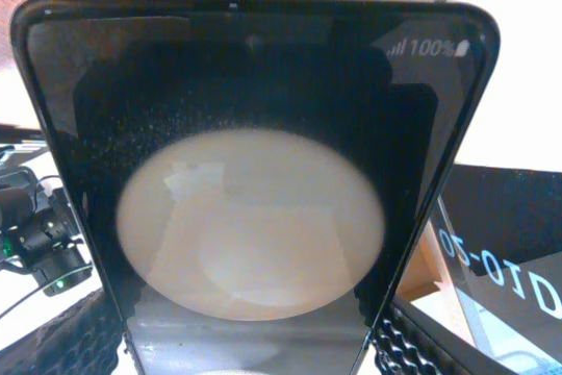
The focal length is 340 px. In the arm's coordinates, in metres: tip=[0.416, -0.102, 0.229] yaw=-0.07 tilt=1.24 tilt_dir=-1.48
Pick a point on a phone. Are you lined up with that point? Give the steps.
Phone: pixel (254, 123)
Where the gripper would land if it went straight down: (250, 307)
Gap right in the picture ≈ 0.020 m
Gap up in the picture ≈ 0.031 m
Picture right, in the arm's axes = (cos(yaw), sin(yaw)) = (cos(-0.07), sin(-0.07)) = (0.998, -0.070)
Picture up, in the arm's axes = (-sin(yaw), cos(yaw)) = (0.070, 0.998)
Move = gap right · picture right + gap up · picture up = 0.020 · (0.998, -0.070) + 0.031 · (0.070, 0.998) = (0.022, 0.030) m
Goal = tip + move = (0.416, -0.102) + (0.022, 0.030) = (0.438, -0.072) m
Distance to move = √(0.022² + 0.030²) = 0.037 m
Lined up (within 0.02 m)? 0.037 ≥ 0.02, so no
